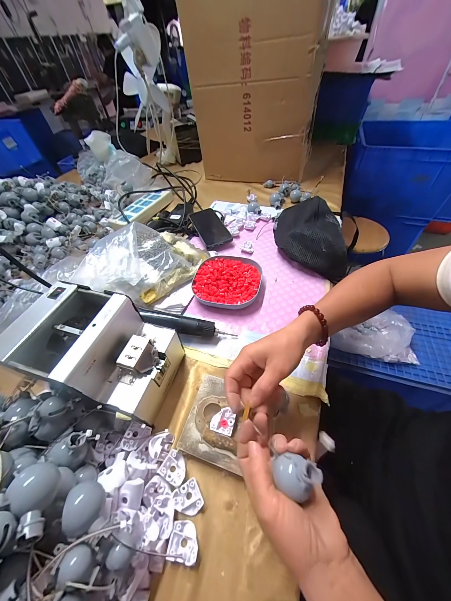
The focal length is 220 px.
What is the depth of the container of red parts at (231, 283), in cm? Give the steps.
Edge pixels: (191, 283), (261, 283)
True size ≈ 14.7 cm
Size in pixels = 261 − 191 = 70 px
Depth = focal length × true size ÷ size in pixels = 220 × 14.7 ÷ 70 = 46.2 cm
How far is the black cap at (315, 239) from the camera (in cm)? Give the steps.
Edge pixels: (317, 196), (317, 274)
True size ≈ 18.5 cm
Size in pixels = 274 − 196 = 78 px
Depth = focal length × true size ÷ size in pixels = 220 × 18.5 ÷ 78 = 52.2 cm
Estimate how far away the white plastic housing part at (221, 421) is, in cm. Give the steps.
Edge pixels: (228, 406), (218, 433)
True size ≈ 3.9 cm
Size in pixels = √((228 − 218)² + (433 − 406)²) = 29 px
Depth = focal length × true size ÷ size in pixels = 220 × 3.9 ÷ 29 = 29.6 cm
